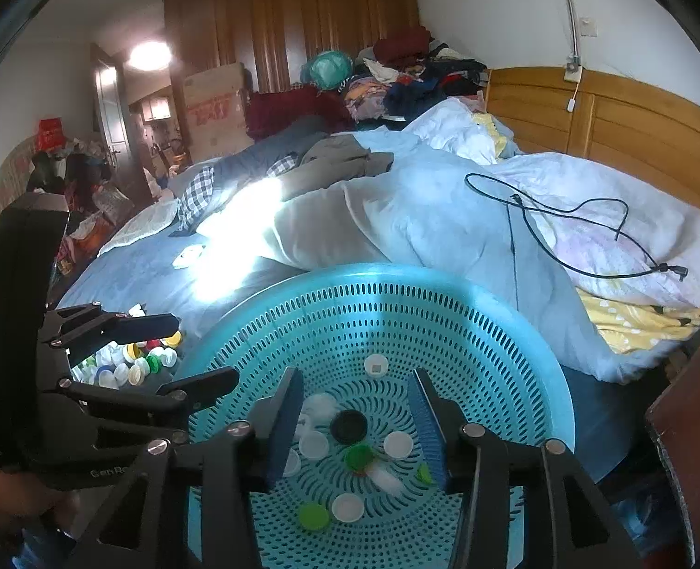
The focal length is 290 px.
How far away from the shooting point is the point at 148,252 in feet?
2.521

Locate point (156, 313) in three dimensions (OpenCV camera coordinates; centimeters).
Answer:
(-41.1, 5.6, 50.5)

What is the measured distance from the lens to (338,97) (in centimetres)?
152.4

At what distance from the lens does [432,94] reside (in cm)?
120.3

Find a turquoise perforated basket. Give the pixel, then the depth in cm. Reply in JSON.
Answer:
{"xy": [358, 273], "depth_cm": 34.8}

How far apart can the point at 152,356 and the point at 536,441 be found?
0.504 metres

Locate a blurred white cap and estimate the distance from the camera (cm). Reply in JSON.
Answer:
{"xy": [384, 479], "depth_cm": 23.6}

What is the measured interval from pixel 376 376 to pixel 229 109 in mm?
1818

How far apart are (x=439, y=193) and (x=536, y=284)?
294mm

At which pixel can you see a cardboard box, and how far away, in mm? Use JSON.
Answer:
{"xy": [215, 106], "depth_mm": 1401}

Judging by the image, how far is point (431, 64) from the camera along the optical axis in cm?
124.8

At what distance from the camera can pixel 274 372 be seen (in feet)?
1.105

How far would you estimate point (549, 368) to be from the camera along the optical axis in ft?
0.633

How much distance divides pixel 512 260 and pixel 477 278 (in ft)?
0.213

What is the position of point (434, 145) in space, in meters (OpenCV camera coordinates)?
(0.333, -0.559, 1.010)

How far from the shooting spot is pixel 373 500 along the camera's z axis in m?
0.219

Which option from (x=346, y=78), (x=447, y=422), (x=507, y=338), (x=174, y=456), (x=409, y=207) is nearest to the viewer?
(x=174, y=456)

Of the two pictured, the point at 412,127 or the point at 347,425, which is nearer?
the point at 347,425

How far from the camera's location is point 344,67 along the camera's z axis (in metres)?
1.451

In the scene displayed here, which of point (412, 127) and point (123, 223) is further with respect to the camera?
point (123, 223)

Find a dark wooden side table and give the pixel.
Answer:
(692, 426)
